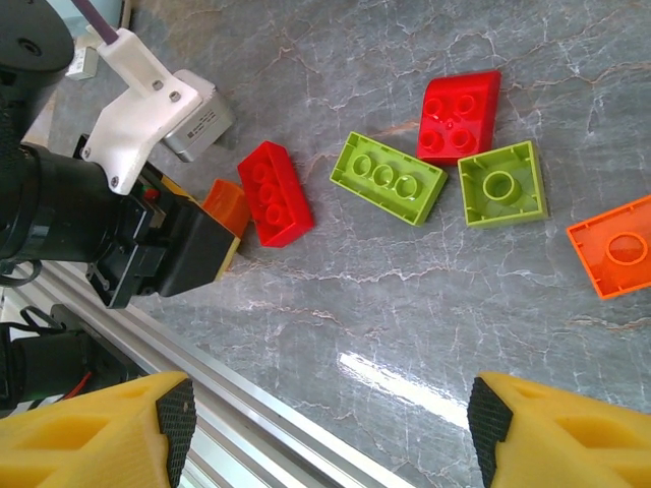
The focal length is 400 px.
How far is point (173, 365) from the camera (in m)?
0.34
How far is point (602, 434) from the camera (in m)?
0.07
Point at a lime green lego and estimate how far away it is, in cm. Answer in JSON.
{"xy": [390, 178], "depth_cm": 22.3}
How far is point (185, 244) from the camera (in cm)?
23.1
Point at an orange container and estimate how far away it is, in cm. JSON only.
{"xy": [611, 241], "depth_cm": 15.6}
